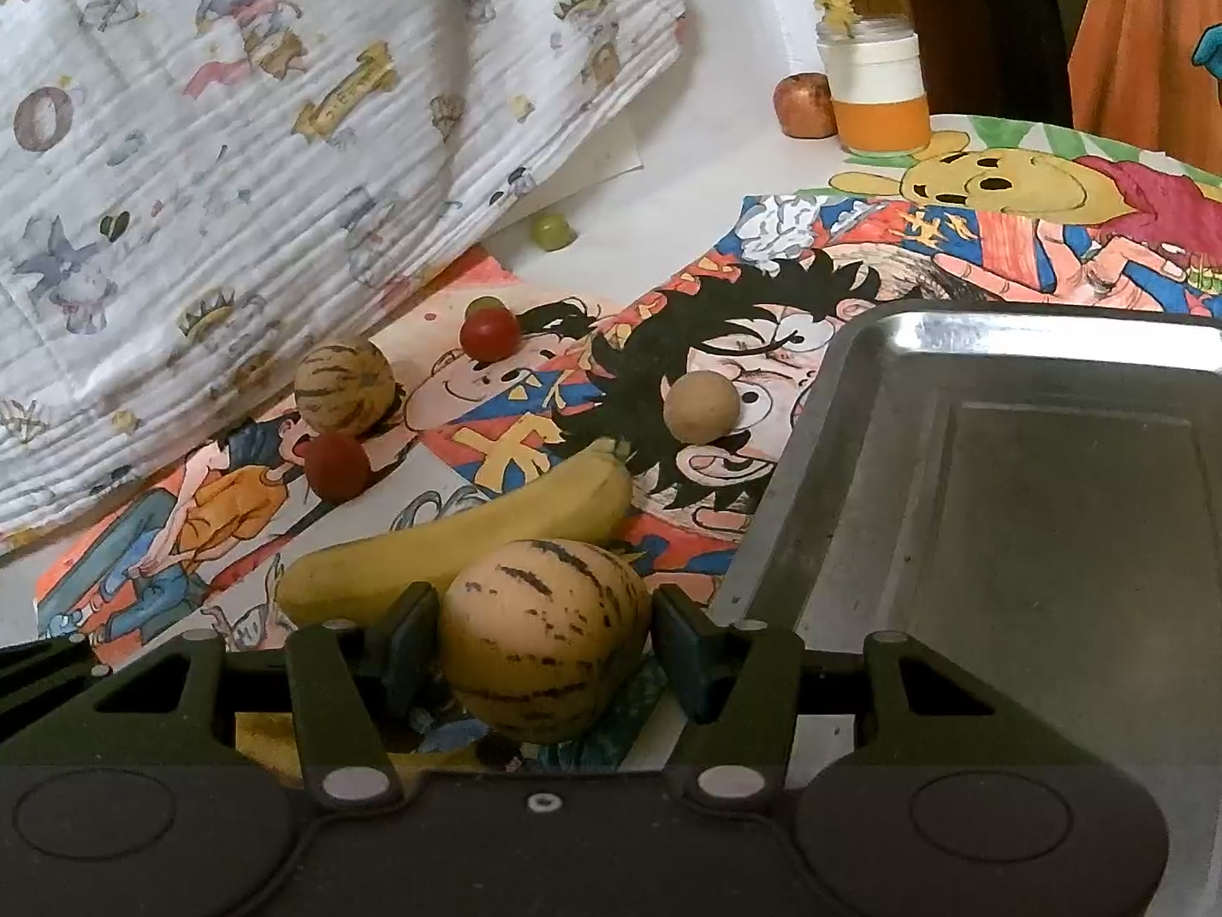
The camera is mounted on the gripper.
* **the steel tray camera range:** 16 cm.
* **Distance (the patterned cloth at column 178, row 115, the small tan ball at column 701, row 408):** 29 cm.
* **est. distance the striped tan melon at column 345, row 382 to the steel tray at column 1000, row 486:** 28 cm.
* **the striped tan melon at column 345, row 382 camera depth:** 30 cm.
